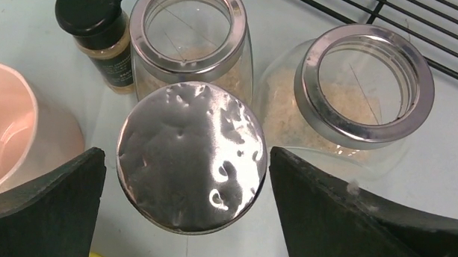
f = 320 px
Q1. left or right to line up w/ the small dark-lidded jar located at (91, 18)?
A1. left

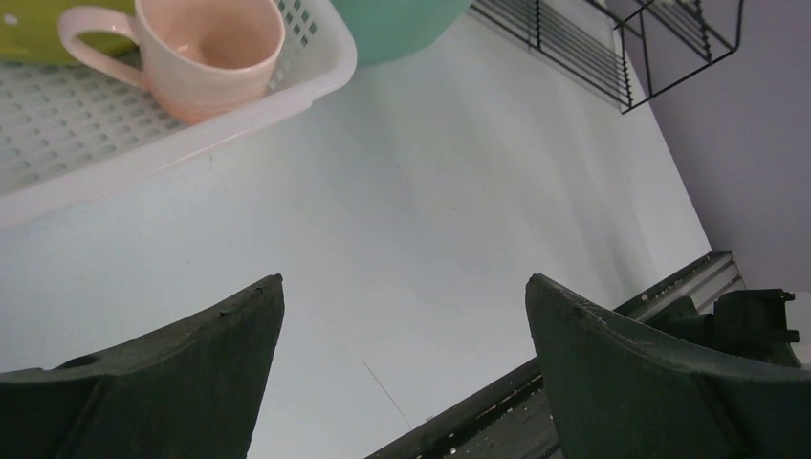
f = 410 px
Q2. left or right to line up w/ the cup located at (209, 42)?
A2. left

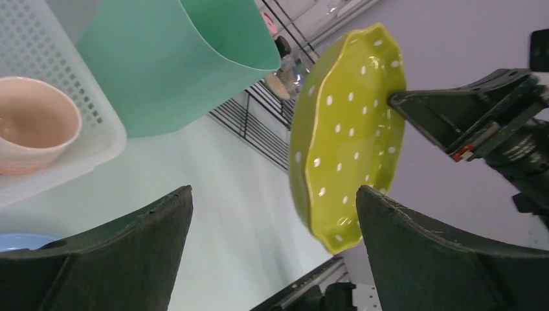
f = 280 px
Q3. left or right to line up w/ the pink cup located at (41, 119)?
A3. left

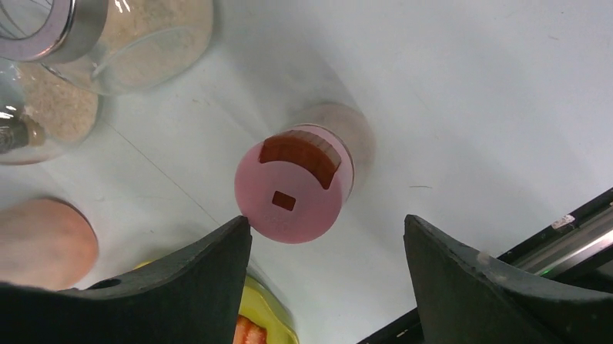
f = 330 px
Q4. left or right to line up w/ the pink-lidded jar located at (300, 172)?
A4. left

